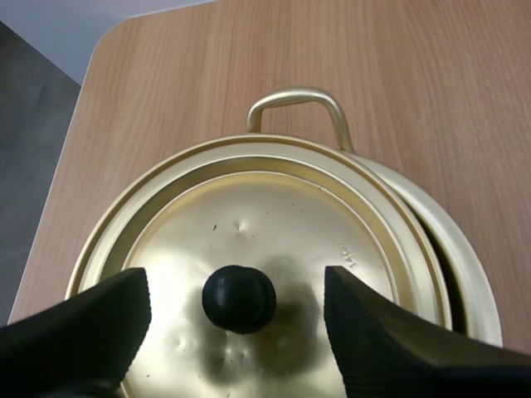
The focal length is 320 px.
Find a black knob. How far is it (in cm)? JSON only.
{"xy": [238, 293], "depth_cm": 10.9}
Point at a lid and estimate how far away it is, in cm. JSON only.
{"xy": [280, 206], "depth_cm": 15.1}
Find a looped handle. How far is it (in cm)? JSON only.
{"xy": [294, 95], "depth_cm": 16.7}
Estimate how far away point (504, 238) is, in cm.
19.8
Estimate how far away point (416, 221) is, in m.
0.14
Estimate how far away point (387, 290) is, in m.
0.14
